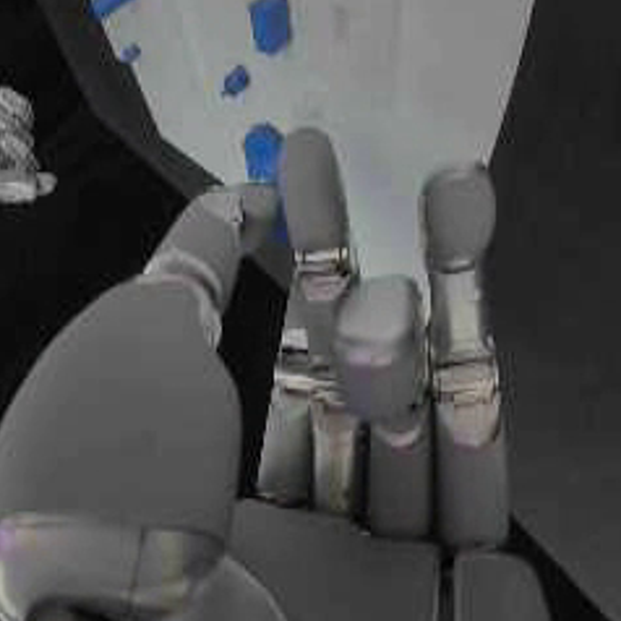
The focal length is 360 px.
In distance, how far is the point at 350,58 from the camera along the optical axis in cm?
15.4

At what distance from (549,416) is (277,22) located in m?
0.268

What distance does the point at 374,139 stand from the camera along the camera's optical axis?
0.617ft

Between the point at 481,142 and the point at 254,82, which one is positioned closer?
the point at 481,142

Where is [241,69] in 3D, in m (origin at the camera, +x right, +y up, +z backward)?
(-0.044, 0.135, -0.219)

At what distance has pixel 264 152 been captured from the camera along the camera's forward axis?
0.814 ft

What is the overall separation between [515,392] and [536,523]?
0.622ft

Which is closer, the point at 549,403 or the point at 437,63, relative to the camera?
the point at 437,63

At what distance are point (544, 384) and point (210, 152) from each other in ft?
1.159

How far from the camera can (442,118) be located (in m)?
0.151

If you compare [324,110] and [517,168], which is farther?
[324,110]

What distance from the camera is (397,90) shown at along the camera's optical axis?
0.156 m

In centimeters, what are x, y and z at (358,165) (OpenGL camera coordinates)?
(3.1, 7.1, -21.1)

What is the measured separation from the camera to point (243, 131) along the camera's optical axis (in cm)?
27.9

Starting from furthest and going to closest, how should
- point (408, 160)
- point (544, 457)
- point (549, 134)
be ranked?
point (544, 457)
point (408, 160)
point (549, 134)

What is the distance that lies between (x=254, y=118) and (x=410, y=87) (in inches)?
5.61

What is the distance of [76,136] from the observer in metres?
1.109

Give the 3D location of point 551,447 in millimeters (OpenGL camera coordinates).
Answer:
(195, -86, -243)

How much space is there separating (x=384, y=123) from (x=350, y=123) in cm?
2.4

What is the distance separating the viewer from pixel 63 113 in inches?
44.09

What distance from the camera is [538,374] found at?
8.33 inches

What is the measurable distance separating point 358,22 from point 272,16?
0.141 feet

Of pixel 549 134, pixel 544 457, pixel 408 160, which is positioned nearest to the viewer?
pixel 549 134
